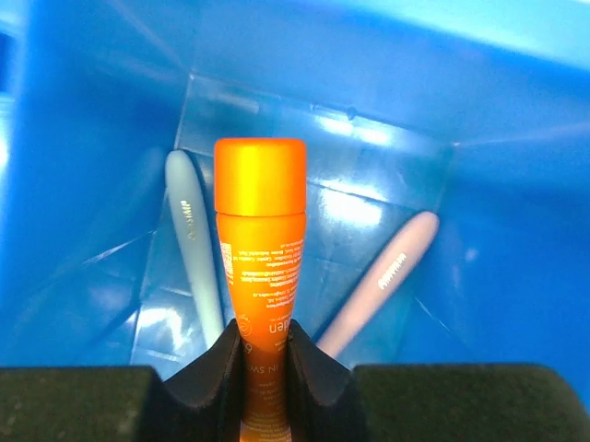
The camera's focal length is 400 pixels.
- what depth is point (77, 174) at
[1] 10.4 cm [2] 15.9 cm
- 1
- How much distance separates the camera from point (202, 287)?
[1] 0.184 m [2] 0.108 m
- 1
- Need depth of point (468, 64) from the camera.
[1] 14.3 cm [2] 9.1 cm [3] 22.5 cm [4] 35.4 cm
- 2
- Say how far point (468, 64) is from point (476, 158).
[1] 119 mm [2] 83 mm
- 2
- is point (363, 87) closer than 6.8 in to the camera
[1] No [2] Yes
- 2
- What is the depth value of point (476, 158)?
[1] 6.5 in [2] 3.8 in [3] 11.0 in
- 1
